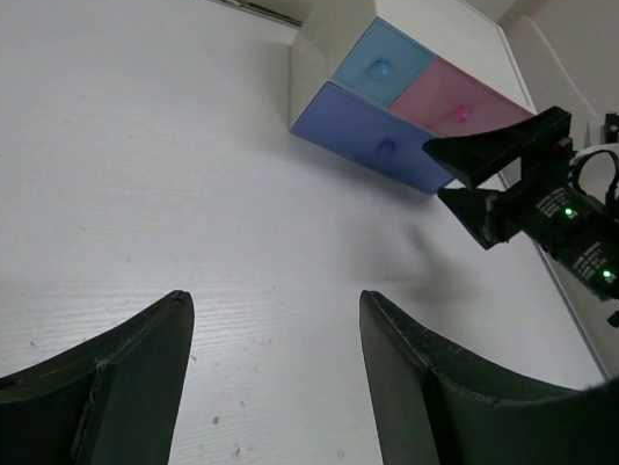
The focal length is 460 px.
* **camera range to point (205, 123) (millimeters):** 456
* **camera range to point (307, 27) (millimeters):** 574
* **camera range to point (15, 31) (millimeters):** 388
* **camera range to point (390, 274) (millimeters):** 492
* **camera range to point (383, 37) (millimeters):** 424
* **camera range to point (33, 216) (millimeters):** 314
